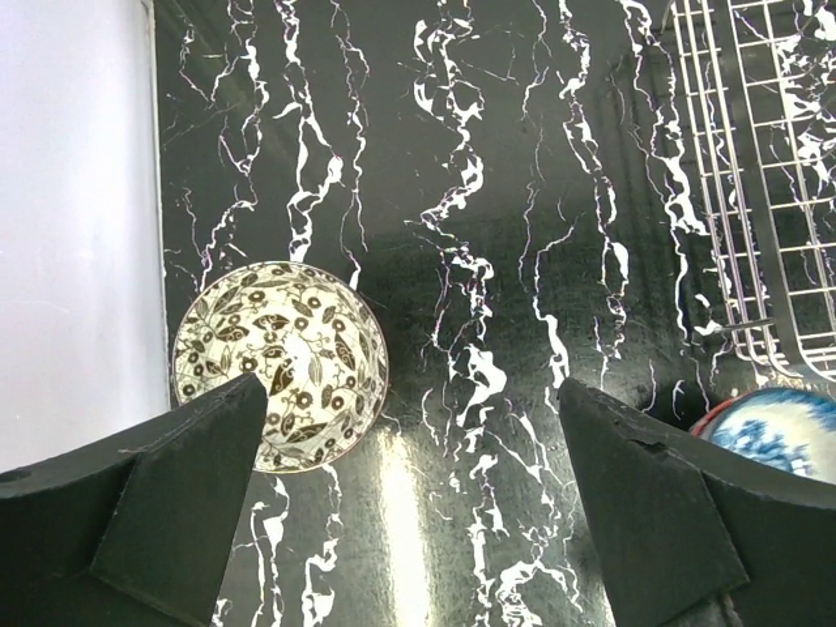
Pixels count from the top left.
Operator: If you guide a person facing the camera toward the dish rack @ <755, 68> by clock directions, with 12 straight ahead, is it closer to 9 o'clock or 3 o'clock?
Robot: 9 o'clock
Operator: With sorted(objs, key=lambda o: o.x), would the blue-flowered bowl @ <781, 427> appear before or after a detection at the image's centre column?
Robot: after
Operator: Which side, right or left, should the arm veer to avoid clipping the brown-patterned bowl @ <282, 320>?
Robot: right
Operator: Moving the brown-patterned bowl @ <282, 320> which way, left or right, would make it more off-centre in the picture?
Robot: left
